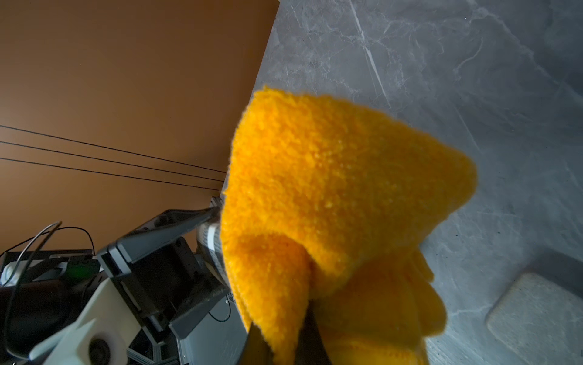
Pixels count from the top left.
<question>What distance separates the point at [298, 333] from the camera in cm? Answer in JSON.</question>
<answer>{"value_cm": 6.4}</answer>
<question>What distance separates the point at [371, 17] from the camera in cm? Answer in JSON.</question>
<answer>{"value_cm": 37.7}</answer>
<question>What distance separates the point at [234, 59] from the camera in cm? Answer in JSON.</question>
<answer>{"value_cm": 67.5}</answer>
<question>What distance separates the point at [145, 21] from the camera in cm? Answer in JSON.</question>
<answer>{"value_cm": 53.7}</answer>
<question>What distance separates the point at [51, 77] from the camera in cm? Answer in JSON.</question>
<answer>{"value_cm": 48.5}</answer>
